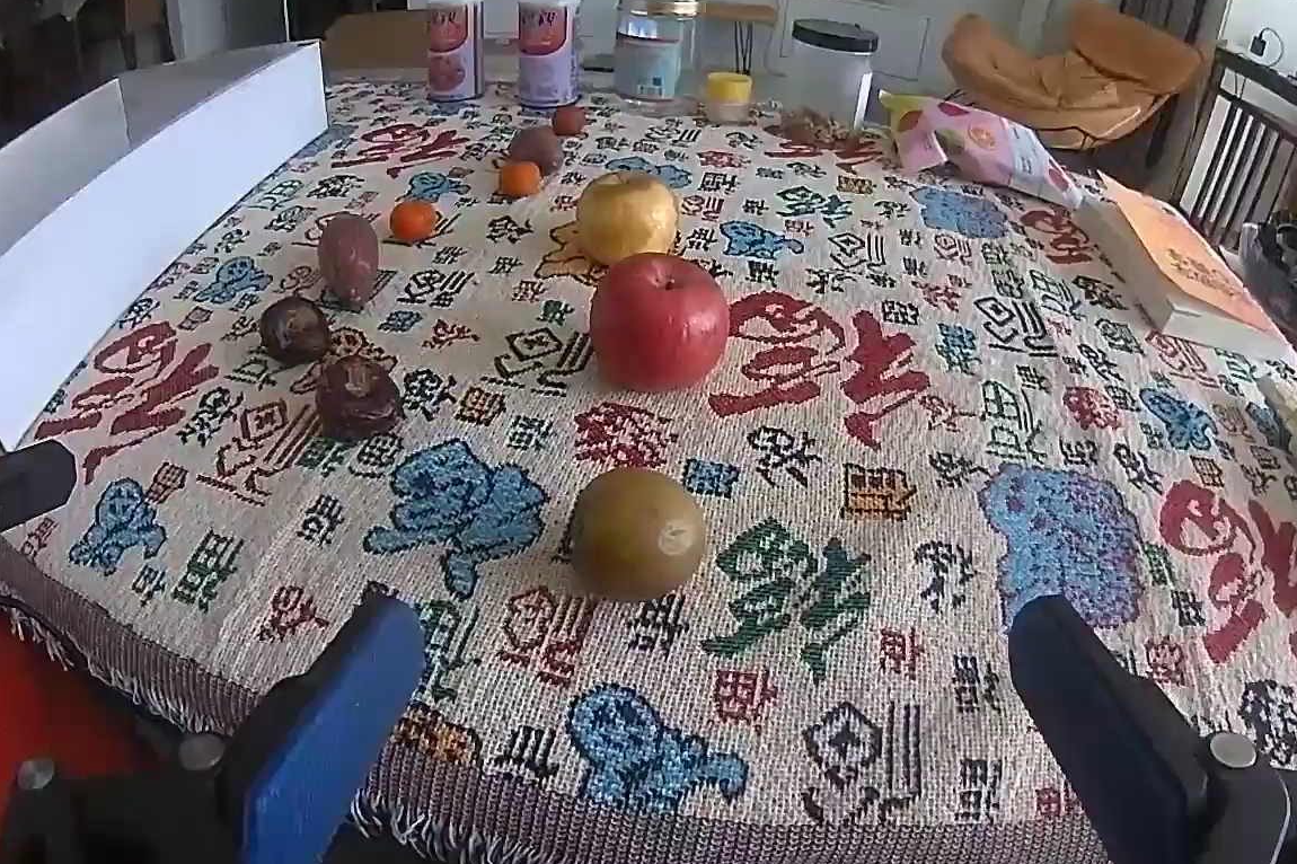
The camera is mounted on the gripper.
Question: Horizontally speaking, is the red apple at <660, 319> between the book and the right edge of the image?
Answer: No.

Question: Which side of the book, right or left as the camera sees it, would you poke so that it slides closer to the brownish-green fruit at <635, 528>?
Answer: Right.

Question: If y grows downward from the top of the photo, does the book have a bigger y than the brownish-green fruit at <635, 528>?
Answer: No.

